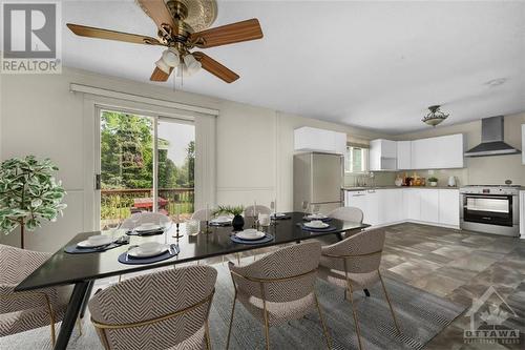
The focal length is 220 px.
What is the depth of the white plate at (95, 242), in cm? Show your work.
Endpoints: (76, 244), (113, 238)
Real span ≈ 23.2 cm
Span in pixels = √((113 − 76)² + (244 − 238)²) = 37 px
Distance from the camera = focal length × real span ÷ span in pixels = 220 × 23.2 ÷ 37 = 137.9 cm
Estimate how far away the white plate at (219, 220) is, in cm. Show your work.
Endpoints: (210, 221), (232, 219)
Real span ≈ 21.5 cm
Span in pixels = √((232 − 210)² + (221 − 219)²) = 22 px
Distance from the camera = focal length × real span ÷ span in pixels = 220 × 21.5 ÷ 22 = 215.0 cm
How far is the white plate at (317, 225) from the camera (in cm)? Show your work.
Endpoints: (303, 224), (329, 224)
Real span ≈ 21.9 cm
Span in pixels = 329 − 303 = 26 px
Distance from the camera = focal length × real span ÷ span in pixels = 220 × 21.9 ÷ 26 = 185.3 cm
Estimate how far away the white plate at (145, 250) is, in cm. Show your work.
Endpoints: (127, 253), (167, 246)
Real span ≈ 22.2 cm
Span in pixels = √((167 − 127)² + (253 − 246)²) = 41 px
Distance from the camera = focal length × real span ÷ span in pixels = 220 × 22.2 ÷ 41 = 119.1 cm
